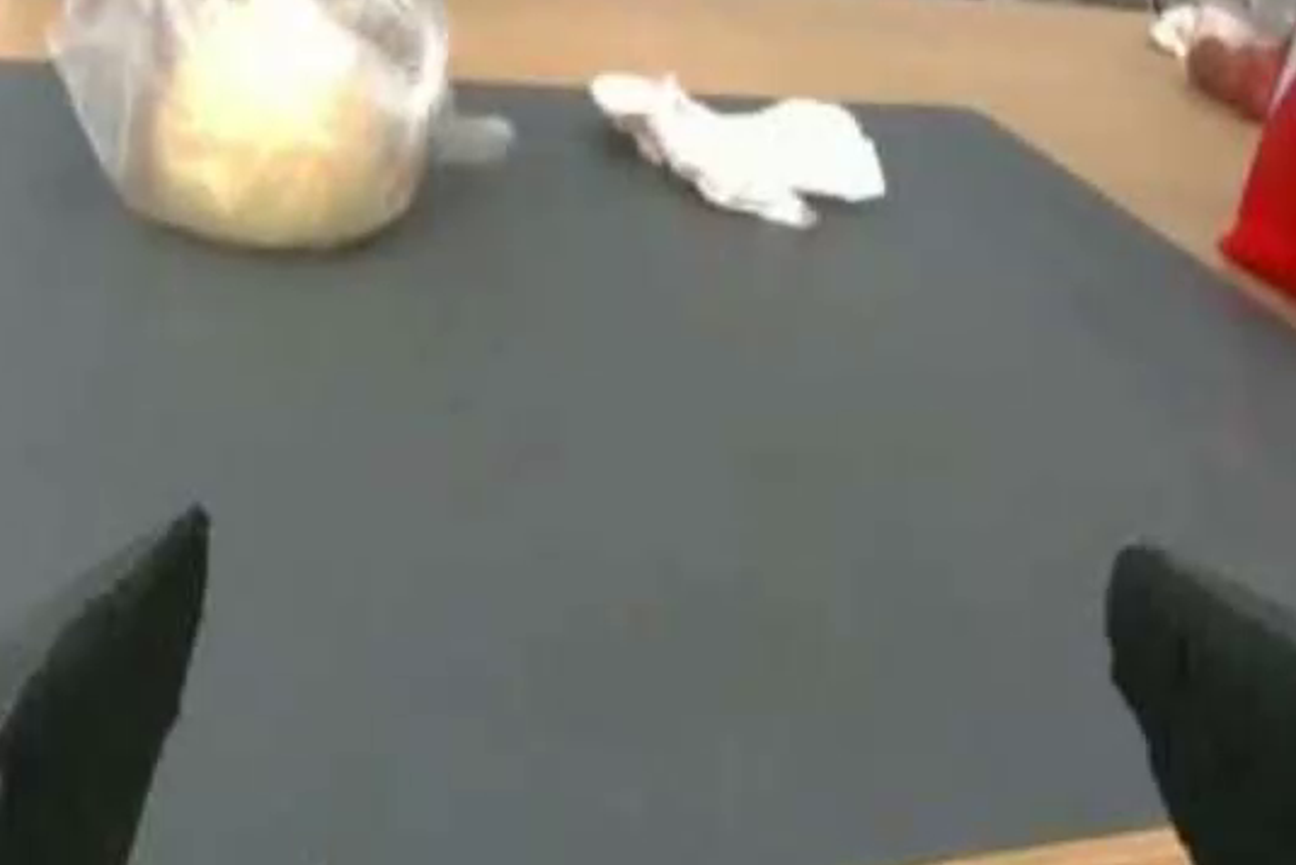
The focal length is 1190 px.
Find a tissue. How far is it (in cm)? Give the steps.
Pixel: (747, 151)
Edges: (621, 134), (882, 178)
Size in the image = sqrt((882 - 621)^2 + (178 - 134)^2) = 265 px
Physical size ≈ 10.3 cm
Depth = focal length * physical size / size in the image = 1190 * 10.3 / 265 = 46.3 cm
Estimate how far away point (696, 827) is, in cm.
21.8
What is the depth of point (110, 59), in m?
0.344
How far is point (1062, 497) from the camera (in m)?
0.320
